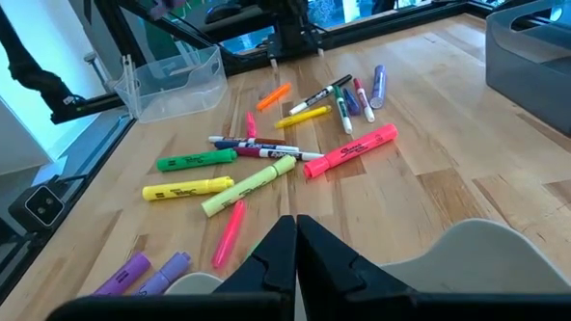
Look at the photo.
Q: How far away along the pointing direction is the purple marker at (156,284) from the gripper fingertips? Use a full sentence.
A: The approach depth from the fingertips to the purple marker at (156,284) is about 12.8 cm.
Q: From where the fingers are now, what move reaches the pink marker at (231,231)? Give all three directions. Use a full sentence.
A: To touch the pink marker at (231,231), the robot must shift its gripper 4.9 cm left, 10.9 cm down and 17.8 cm forward.
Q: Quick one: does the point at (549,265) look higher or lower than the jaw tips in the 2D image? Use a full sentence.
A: The point at (549,265) is lower in the 2D image.
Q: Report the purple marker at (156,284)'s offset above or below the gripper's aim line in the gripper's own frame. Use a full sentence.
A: The up/down move of the end effector in its own frame that lines it up with the purple marker at (156,284) is 13.3 cm down.
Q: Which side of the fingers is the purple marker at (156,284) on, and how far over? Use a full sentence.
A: Compared with the fingertips, the purple marker at (156,284) sits off to the side by 11.1 cm left.
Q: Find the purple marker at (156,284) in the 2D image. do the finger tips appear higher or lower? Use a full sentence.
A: The finger tips are higher in the 2D image.
